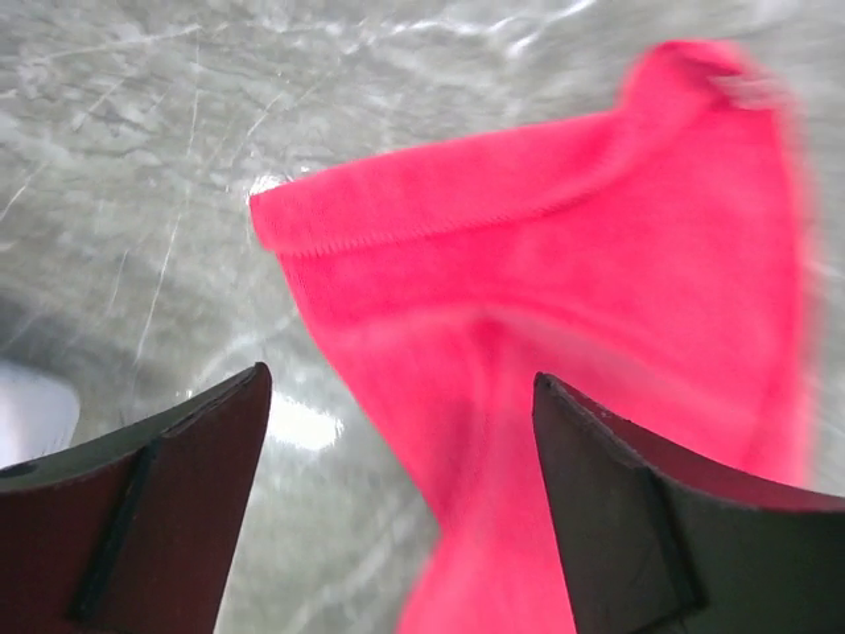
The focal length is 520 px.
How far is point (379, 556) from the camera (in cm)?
30.0
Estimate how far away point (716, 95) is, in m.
0.28
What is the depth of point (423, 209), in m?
0.28
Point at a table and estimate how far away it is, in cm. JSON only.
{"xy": [132, 159], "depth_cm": 28.0}
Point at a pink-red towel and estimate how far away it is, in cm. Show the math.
Position in the image: (568, 264)
Edges: (375, 425), (811, 269)
Size in the image = √((811 − 375)² + (425 − 269)²) = 463 px
Actual size ≈ 26.2 cm
Distance from the camera = focal length × actual size / size in the image = 520 × 26.2 / 463 = 29.4 cm
